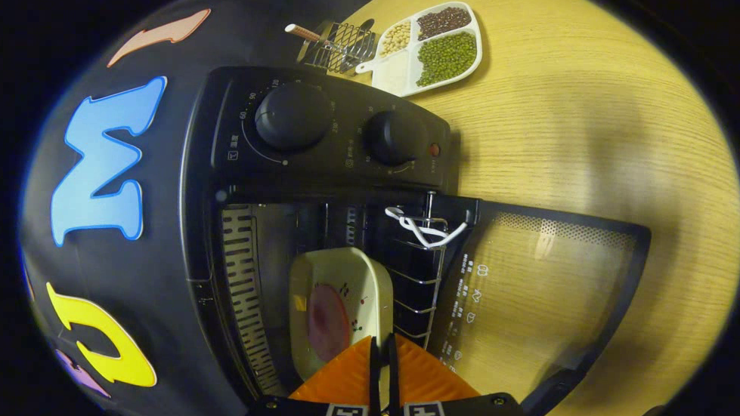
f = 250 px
Input: Range to the point at x=552, y=358? Give it in centimetres.
Output: The depth is 9.6 cm.
Input: Range to the point at x=510, y=99? Give it in centimetres.
Output: The depth is 14.3 cm.
Input: Range to the point at x=212, y=281? Give it in centimetres.
Output: The depth is 9.6 cm.
Input: Range to the point at x=533, y=241? Give it in centimetres.
Output: The depth is 11.5 cm.
